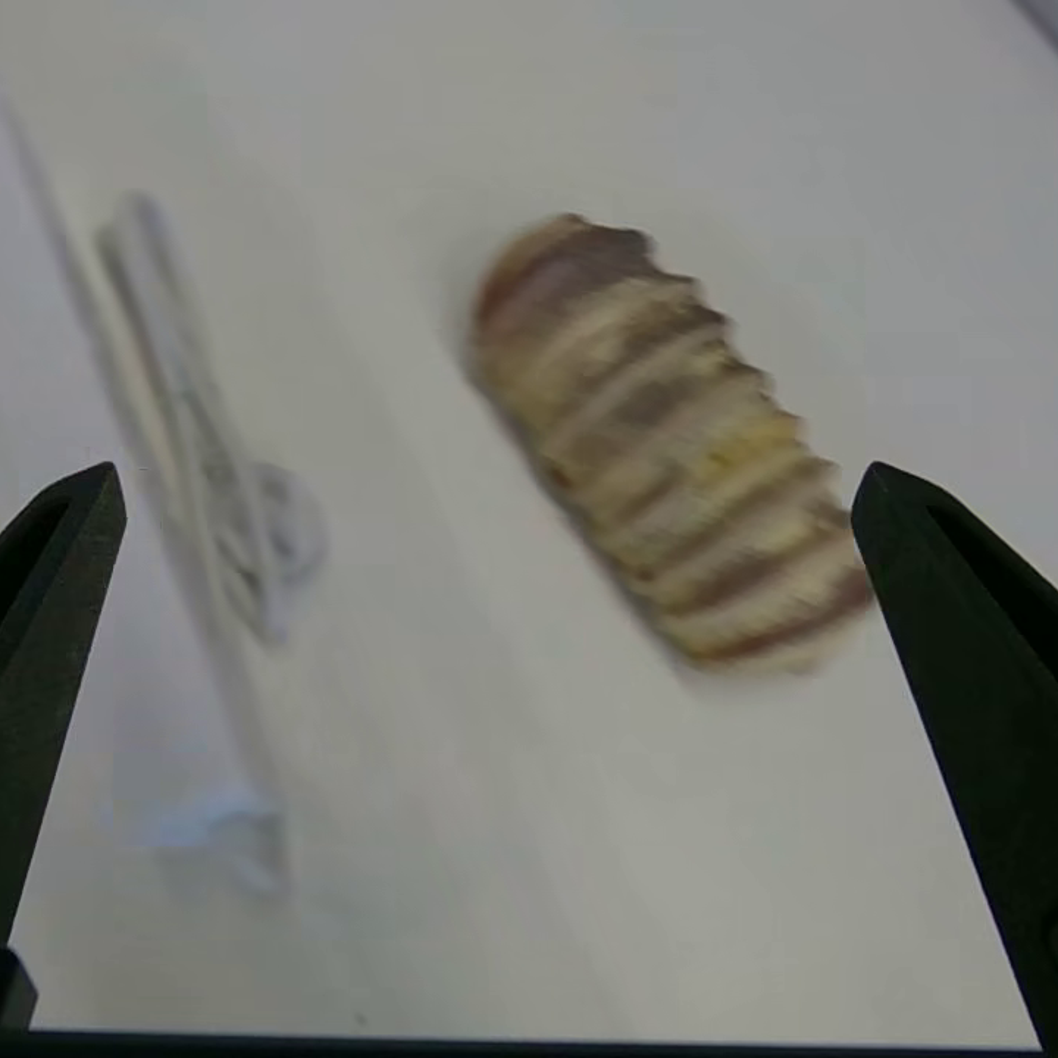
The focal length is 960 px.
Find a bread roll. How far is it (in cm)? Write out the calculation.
Pixel: (663, 516)
Edges: (513, 239), (821, 657)
Size in pixels = sqrt((821 - 513)**2 + (657 - 239)**2) = 519 px
Physical size ~ 15.7 cm
Distance = focal length * physical size / size in pixels = 960 * 15.7 / 519 = 29.0 cm
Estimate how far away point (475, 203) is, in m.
0.35
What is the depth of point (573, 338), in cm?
28.2
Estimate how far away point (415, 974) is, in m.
0.27
